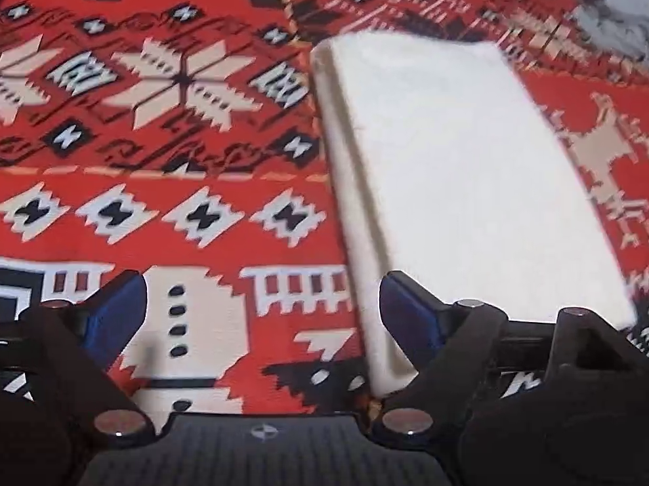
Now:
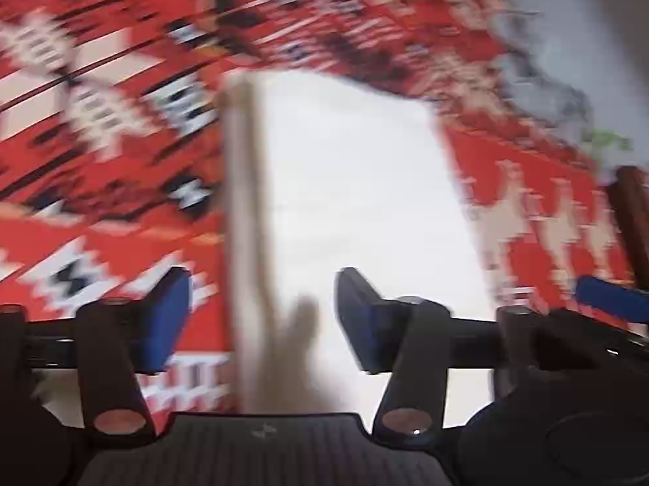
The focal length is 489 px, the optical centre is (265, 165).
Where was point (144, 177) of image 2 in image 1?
[256, 139]
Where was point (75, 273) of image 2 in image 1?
[206, 212]
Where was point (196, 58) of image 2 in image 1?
[287, 51]
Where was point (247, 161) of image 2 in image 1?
[335, 107]
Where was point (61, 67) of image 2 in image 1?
[175, 74]
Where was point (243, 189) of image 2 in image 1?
[337, 133]
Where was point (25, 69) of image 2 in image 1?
[146, 79]
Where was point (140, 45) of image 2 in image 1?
[238, 50]
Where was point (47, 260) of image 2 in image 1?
[182, 205]
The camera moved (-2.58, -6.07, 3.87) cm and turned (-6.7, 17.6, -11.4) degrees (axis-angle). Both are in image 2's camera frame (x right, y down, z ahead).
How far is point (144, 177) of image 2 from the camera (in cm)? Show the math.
Match in image 1: (256, 139)
Lens distortion: small
Without the rotation = (256, 139) rotated by (6.7, -17.6, 11.4) degrees = (111, 61)
Shift in y = 61 - 177 = -116 px
Pixels from centre = 61 - 165 = -104 px
Depth = (focal length × move down - pixels from centre × move ahead) / shift = (489 × (-6.07) - (-104) × 3.87) / (-116) = (-2968.23 - (-402.48)) / (-116) = -2565.75 / (-116) = 22.1 cm
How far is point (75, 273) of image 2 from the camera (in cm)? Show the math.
Match in image 1: (206, 212)
Lens distortion: too large to triangulate
Depth ≈ 18.2 cm
